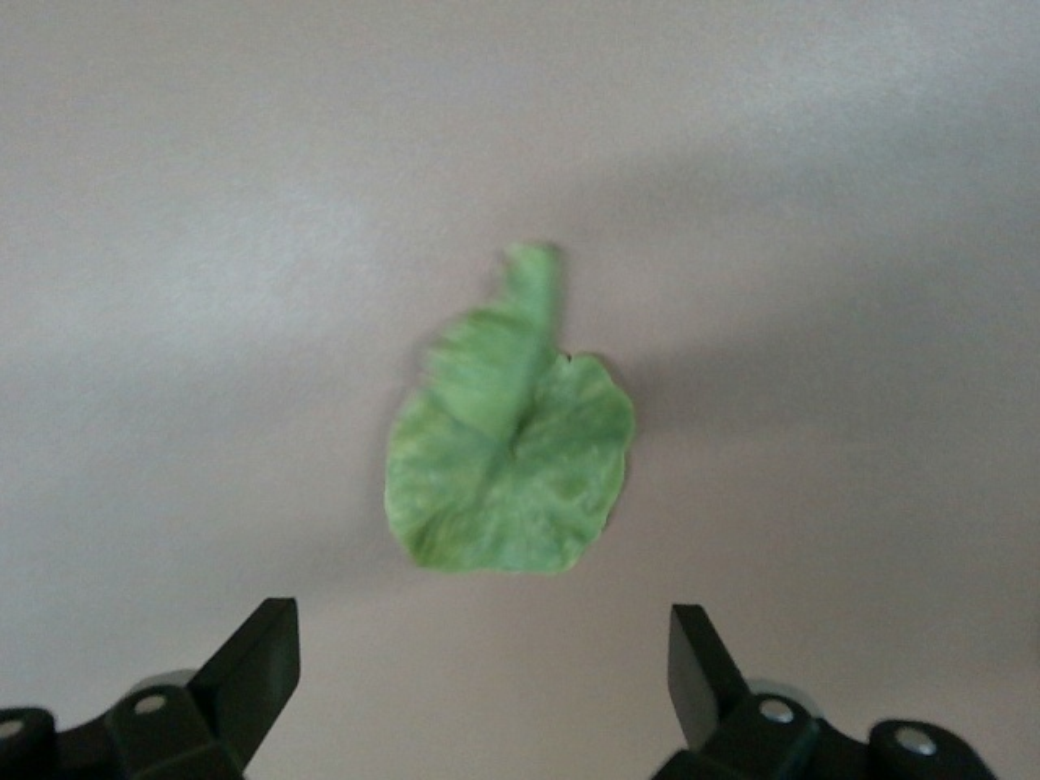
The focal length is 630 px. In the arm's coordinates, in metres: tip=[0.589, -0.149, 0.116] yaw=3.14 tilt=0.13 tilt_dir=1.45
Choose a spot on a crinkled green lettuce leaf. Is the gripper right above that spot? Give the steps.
Crinkled green lettuce leaf: at (511, 442)
Going straight down, the gripper lands at: (505, 479)
Gap right in the picture ≈ 0.003 m
Gap up in the picture ≈ 0.017 m
Picture right, in the arm's axes = (cos(yaw), sin(yaw)) = (cos(3.14), sin(3.14)) = (-1.000, 0.002)
Picture up, in the arm's axes = (-sin(yaw), cos(yaw)) = (-0.002, -1.000)
Move = gap right × picture right + gap up × picture up = 0.003 × (-1.000, 0.002) + 0.017 × (-0.002, -1.000) = (-0.003, -0.017) m
Target = tip + move = (0.589, -0.149) + (-0.003, -0.017) = (0.586, -0.166) m
Distance to move = √((-0.003)² + (-0.017)²) = 0.017 m
Lined up (within 0.02 m)? 0.017 < 0.02, so yes
